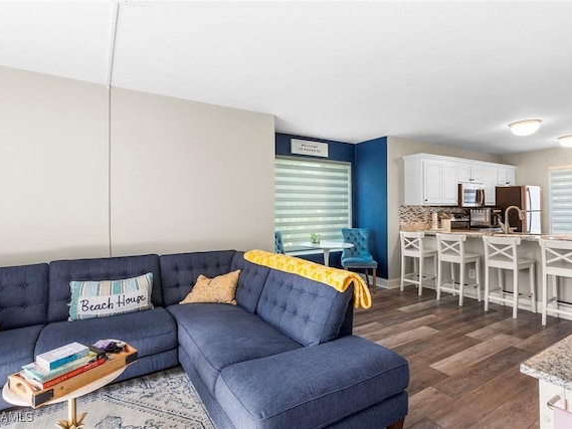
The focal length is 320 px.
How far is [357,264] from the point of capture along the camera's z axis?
15.9 ft

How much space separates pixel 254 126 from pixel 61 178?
2093mm

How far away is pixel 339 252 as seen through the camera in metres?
5.52

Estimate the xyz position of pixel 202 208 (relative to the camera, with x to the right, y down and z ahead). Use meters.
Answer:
(-0.94, -0.07, 3.57)

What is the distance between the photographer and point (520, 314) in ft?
12.6

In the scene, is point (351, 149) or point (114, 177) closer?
point (114, 177)

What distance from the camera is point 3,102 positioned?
2.69 m

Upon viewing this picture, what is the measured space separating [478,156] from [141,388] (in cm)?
713

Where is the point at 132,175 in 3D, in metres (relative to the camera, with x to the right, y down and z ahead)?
(-1.54, -0.39, 3.19)

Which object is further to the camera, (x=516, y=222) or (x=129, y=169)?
(x=516, y=222)

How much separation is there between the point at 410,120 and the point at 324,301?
3276 millimetres

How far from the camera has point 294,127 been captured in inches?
181

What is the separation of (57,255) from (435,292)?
4927 millimetres

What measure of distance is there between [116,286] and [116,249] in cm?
65

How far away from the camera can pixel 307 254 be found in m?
5.16

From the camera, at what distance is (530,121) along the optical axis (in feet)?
14.0

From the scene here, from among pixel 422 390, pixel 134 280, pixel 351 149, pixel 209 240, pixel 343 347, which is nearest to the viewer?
pixel 343 347

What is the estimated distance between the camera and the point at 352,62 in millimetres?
2655

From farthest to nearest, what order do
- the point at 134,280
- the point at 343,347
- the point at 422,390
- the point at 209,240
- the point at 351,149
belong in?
the point at 351,149 > the point at 209,240 > the point at 134,280 > the point at 422,390 > the point at 343,347

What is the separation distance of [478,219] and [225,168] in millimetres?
5295

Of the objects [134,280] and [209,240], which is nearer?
[134,280]

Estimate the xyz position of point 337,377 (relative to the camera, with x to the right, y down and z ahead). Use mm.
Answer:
(252, 799, 1562)

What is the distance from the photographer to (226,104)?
366cm
